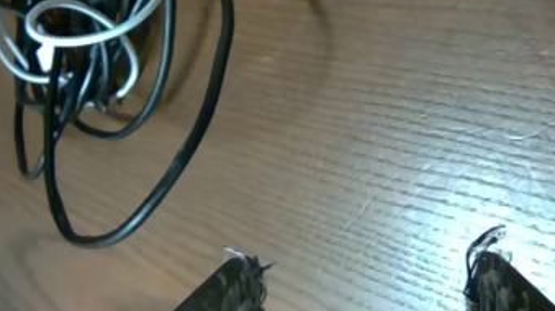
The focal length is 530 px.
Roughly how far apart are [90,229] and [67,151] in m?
0.048

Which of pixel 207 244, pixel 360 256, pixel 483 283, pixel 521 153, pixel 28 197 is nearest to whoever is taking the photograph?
pixel 483 283

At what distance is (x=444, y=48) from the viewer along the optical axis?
0.558ft

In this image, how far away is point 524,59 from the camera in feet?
0.507

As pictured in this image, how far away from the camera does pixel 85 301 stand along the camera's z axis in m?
0.355

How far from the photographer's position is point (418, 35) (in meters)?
0.175

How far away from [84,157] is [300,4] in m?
0.176

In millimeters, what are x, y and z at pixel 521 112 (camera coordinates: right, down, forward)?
(77, -14, 159)

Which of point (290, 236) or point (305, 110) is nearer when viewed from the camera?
point (305, 110)

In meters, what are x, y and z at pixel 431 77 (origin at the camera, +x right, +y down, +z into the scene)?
(0.053, -0.027, 0.175)

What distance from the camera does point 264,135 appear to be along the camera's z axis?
230 mm

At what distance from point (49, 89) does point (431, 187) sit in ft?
0.630

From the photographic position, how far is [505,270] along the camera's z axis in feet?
0.270

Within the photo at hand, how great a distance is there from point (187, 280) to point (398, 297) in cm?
12.3

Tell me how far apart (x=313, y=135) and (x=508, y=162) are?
77mm

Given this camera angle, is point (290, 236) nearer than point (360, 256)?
No

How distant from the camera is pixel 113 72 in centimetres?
26.2

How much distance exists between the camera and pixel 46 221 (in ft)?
1.194

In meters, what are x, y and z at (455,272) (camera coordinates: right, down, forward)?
(0.064, 0.042, 0.187)

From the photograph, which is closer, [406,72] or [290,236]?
[406,72]

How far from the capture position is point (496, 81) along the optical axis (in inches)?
6.37

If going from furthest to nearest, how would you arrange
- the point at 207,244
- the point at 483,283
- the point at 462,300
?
the point at 207,244, the point at 462,300, the point at 483,283

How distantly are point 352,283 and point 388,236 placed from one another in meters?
0.029
